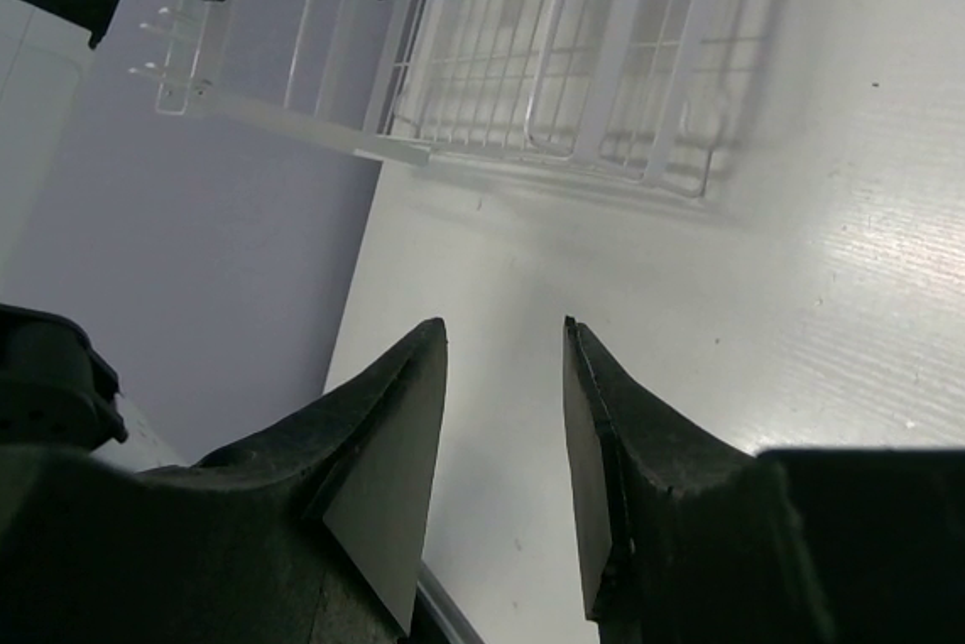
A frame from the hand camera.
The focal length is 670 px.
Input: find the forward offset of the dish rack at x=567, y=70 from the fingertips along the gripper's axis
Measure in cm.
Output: 37.1cm from the fingertips.
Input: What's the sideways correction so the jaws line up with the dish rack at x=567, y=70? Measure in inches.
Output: I'd say 1.4in right.
